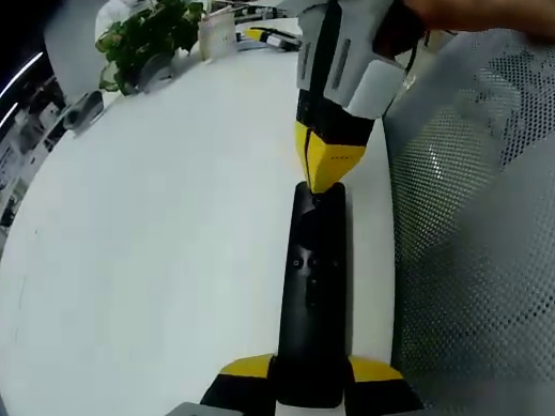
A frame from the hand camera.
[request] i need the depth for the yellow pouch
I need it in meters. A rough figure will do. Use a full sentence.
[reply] I can't see the yellow pouch here.
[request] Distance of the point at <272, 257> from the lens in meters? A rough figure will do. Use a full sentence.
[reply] From where the picture was taken, the point at <272, 257> is about 0.15 m away.
